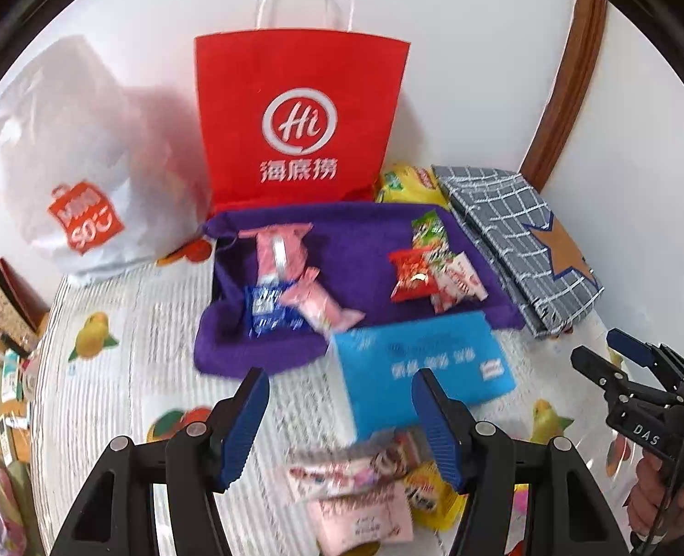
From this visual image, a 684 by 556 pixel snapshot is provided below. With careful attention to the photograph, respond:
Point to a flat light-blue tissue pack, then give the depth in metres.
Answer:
[391,395], 0.188 metres

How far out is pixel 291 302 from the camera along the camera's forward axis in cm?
25.5

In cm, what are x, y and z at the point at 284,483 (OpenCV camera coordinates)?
(-4.7, 16.5, 18.0)

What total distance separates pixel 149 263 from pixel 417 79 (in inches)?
19.47

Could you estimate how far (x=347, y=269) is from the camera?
13.60 inches

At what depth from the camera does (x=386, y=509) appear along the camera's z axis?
158 mm

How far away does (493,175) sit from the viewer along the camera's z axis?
0.476 meters

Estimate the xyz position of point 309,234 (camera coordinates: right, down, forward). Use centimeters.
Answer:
(-4.4, -5.9, 37.7)

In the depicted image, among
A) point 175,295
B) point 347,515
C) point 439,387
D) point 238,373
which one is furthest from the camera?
point 175,295

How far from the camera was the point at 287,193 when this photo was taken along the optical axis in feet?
1.173

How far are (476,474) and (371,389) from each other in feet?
0.457

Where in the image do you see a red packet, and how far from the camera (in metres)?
(412, 274), 0.319 metres

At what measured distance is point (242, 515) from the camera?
0.508 ft

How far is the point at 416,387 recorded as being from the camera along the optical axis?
10.5 centimetres

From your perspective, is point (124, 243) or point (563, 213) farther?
point (563, 213)

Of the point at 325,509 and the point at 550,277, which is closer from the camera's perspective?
the point at 325,509

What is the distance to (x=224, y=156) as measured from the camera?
29.2 centimetres

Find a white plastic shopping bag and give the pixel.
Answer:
(79, 166)

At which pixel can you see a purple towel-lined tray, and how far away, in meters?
[355, 249], 0.370 meters

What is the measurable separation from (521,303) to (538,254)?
142 mm

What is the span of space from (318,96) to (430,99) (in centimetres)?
25.0
